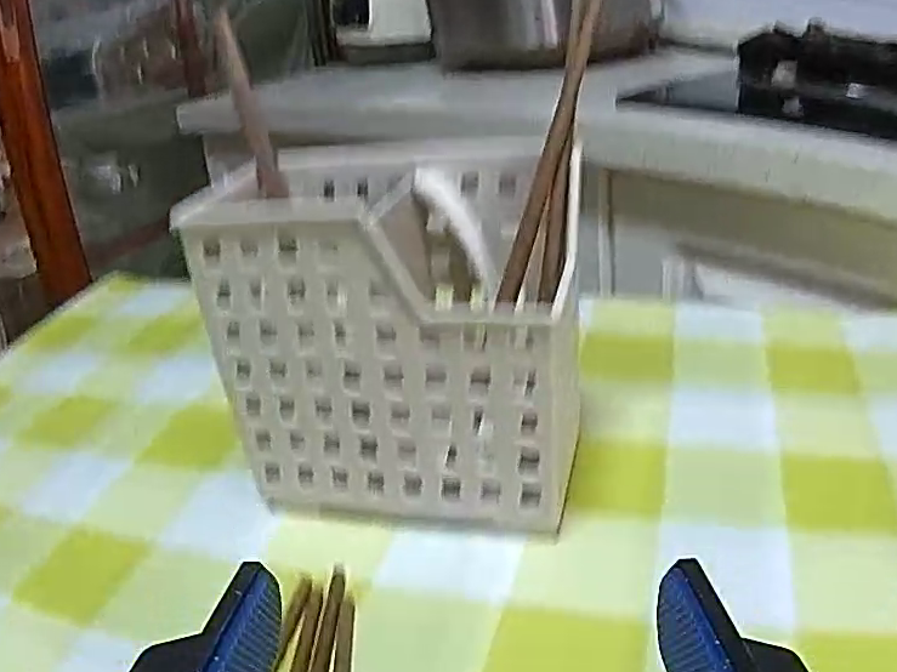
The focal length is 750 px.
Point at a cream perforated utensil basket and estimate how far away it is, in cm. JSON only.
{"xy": [378, 394], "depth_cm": 29.2}
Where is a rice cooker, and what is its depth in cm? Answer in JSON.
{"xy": [378, 5], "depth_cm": 105.3}
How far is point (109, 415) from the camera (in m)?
0.442
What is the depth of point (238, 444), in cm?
40.1
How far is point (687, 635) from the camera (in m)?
0.101
